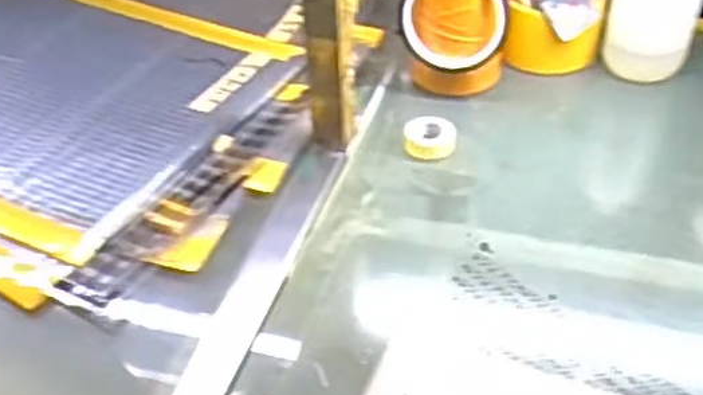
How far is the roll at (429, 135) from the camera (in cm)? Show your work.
Edges: (402, 138), (457, 138)
Physical size ≈ 4.6 cm
Size in pixels = 457 - 402 = 55 px
Focal length ≈ 820 px
Distance from the camera = focal length × physical size / size in pixels = 820 × 4.6 / 55 = 68.6 cm
